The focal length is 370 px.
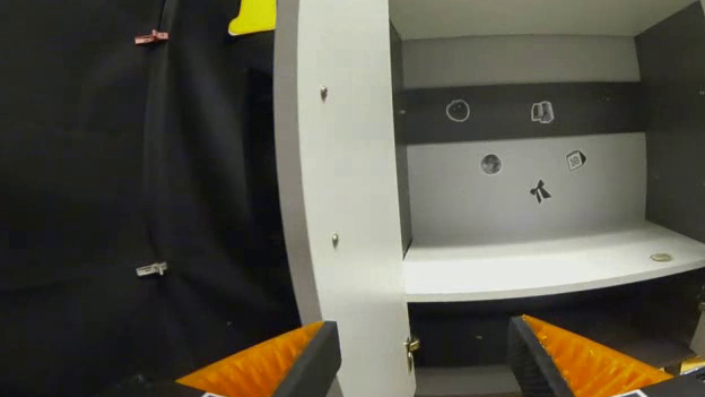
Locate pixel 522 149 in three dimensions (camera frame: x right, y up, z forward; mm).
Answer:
(325, 102, 633)

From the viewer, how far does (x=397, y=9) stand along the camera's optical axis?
47.8cm

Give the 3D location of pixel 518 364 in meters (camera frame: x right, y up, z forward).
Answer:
(0.062, -0.079, 0.121)

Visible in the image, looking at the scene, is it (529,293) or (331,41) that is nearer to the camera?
(331,41)

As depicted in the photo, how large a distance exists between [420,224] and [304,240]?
0.55 m

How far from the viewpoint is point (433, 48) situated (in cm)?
63.8

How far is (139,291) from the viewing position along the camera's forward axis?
840 mm

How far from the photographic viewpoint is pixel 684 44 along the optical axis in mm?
335

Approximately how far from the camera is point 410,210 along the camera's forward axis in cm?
71.5

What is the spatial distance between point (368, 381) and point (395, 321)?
0.413 ft

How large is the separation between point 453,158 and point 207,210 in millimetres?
719

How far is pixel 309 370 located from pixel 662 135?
697 mm

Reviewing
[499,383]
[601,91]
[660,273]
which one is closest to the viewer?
[660,273]

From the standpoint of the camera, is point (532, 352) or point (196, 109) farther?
point (196, 109)

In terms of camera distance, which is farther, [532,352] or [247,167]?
[247,167]

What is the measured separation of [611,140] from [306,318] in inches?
26.97

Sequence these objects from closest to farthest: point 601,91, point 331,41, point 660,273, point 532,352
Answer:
point 532,352 < point 331,41 < point 660,273 < point 601,91

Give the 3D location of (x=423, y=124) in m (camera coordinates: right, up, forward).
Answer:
(0.135, 0.161, 0.674)

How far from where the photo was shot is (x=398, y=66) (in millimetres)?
581

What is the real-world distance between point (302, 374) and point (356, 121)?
0.714 ft

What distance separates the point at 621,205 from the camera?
0.59 metres

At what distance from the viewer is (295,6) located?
0.559 feet

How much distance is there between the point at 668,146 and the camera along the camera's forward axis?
45.5 cm
